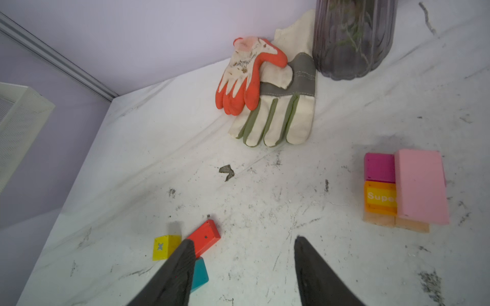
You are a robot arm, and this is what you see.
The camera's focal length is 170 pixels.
- Suppose a grasp at the current spot misses the pale pink bar located at [419, 171]. Seen from the camera, which side of the pale pink bar located at [419, 171] did the empty grasp land on, left or right?
- Left.
- If an object sitting exactly at the photo's centre swapped places with the yellow star cube located at [166, 243], which way would that object move, left or right?
- Left.
- Suppose the image is rotated so its left edge becomes the top edge. Would the magenta block located at [378, 163] be below or above the red block located at [205, 237]?
- Below.
- Towing the pale pink bar located at [419, 171] and the yellow star cube located at [166, 243] away from the lens together, is the pale pink bar located at [419, 171] the trailing one?
- Yes.
- For someone standing opposite the camera and facing it, is the teal block located at [201, 278] to their right or left of the pale pink bar located at [419, 171]?
- Right.
- Sweeping your eyes across this photo in one direction, from which side, right or left, should you start so that the magenta block located at [378, 163] is seen before the yellow star cube located at [166, 243]?
- Right.
